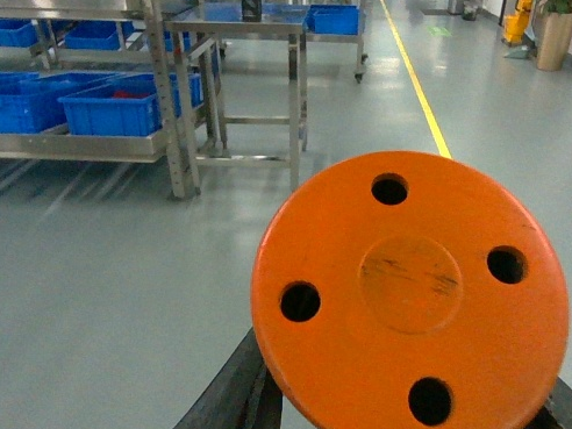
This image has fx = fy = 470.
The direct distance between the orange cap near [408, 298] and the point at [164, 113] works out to 80.2 inches.
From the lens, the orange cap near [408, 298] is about 2.5 inches away.
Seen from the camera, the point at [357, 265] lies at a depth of 2.6 inches.
